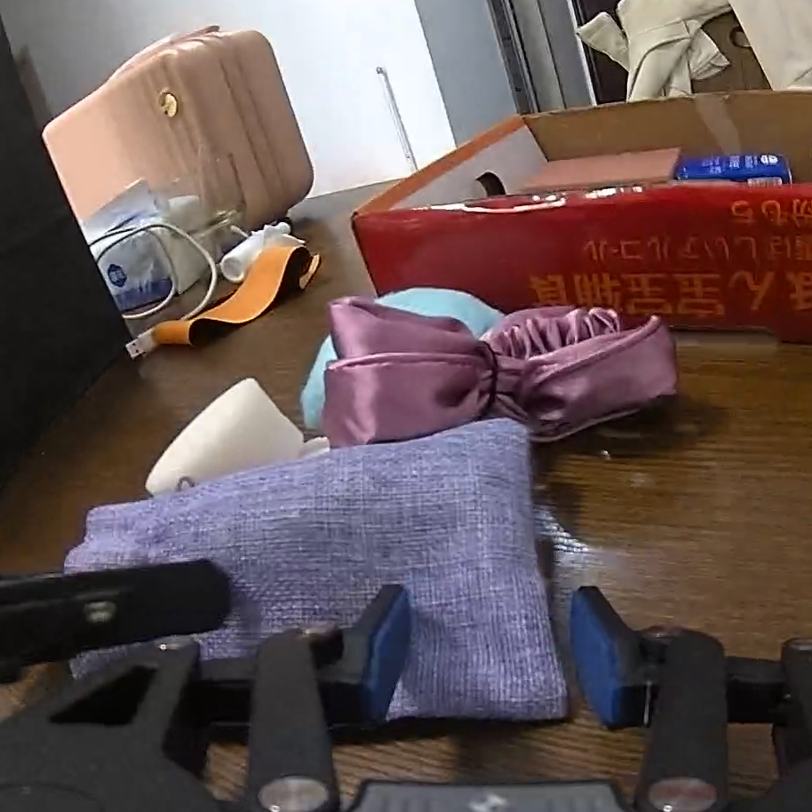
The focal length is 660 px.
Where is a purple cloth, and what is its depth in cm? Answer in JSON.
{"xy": [560, 371], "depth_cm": 21.1}
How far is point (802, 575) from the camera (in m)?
0.165
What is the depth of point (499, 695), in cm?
15.0
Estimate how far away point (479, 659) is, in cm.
15.4
